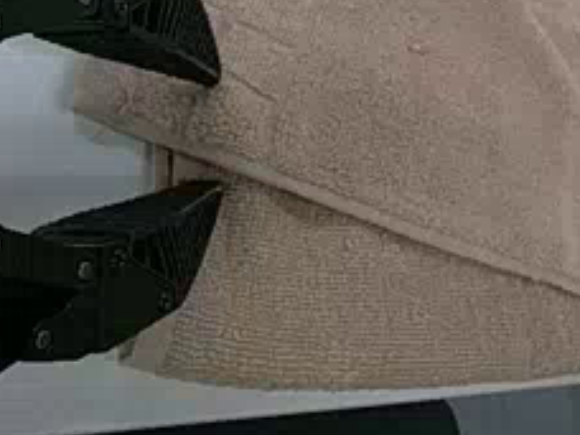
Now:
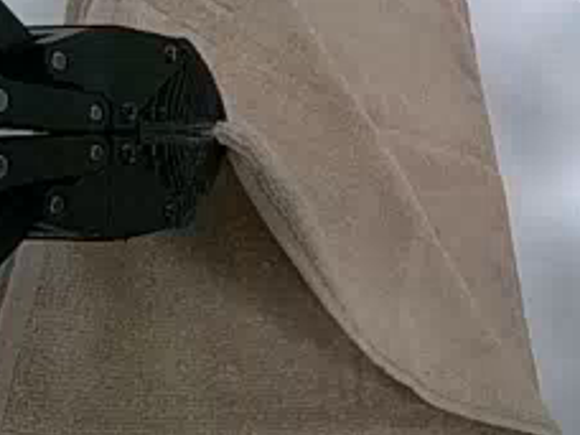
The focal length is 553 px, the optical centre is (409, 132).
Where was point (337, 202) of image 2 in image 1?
[486, 74]
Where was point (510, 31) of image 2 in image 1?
out of view
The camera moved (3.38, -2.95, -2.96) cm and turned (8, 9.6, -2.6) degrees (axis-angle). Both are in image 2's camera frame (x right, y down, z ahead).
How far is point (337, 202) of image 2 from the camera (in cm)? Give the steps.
Match in image 1: (486, 74)
Lens distortion: small
With the camera's turn undone = (486, 74) rotated by (-8, -9.6, 2.6) degrees = (393, 153)
Parallax in x = 393 − 337 = 56 px
Pixels from centre = 393 − 409 = -16 px
Depth = (focal length × move right − pixels from centre × move ahead) / parallax = (553 × 3.38 − (-16) × (-2.96)) / 56 = (1869.14 − 47.36) / 56 = 1821.78 / 56 = 32.5 cm
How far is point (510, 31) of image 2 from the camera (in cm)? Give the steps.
Match in image 1: out of view, so can't triangulate
Estimated depth ≈ 61.4 cm
